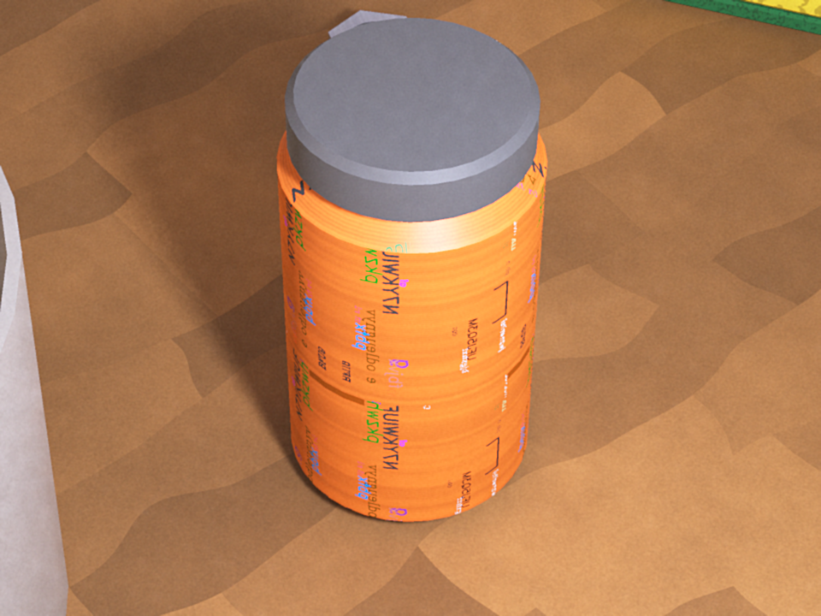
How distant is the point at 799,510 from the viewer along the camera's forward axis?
536 millimetres

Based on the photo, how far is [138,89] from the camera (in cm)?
65.2

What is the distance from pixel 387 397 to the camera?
1.616 ft

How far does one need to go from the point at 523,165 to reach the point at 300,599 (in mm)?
128

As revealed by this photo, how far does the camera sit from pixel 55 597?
19.34 inches

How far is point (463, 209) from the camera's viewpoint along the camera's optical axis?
455 millimetres

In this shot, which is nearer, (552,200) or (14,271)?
(14,271)

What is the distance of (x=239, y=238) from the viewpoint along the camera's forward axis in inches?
23.83

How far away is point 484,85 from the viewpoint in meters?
0.467

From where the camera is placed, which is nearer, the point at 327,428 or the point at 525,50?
the point at 327,428

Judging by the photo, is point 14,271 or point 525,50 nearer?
point 14,271

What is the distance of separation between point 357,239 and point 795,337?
0.170m

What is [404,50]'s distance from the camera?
1.559 ft

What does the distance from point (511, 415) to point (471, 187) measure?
0.084m

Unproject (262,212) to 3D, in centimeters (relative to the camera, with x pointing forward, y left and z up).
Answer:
(61.3, 4.3, 2.8)

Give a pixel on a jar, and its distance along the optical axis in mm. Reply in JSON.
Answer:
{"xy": [410, 264], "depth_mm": 460}

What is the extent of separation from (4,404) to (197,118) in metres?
0.232

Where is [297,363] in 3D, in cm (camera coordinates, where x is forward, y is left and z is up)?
(50.8, 2.8, -1.3)
